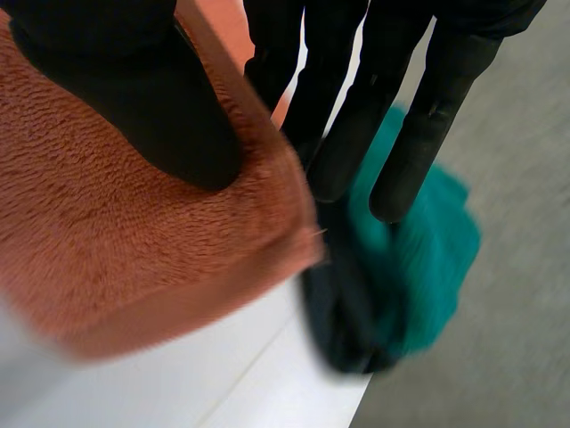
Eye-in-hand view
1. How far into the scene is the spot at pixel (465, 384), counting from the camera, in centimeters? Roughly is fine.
It's 79 cm away.
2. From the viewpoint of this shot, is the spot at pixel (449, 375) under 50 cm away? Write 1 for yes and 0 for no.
0
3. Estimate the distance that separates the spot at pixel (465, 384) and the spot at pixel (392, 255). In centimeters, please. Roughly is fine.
About 74 cm apart.
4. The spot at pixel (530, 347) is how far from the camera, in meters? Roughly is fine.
It's about 0.68 m away.
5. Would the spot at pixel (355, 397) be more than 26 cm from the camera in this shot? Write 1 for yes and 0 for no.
1
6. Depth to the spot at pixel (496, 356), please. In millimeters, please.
Estimated at 729 mm.
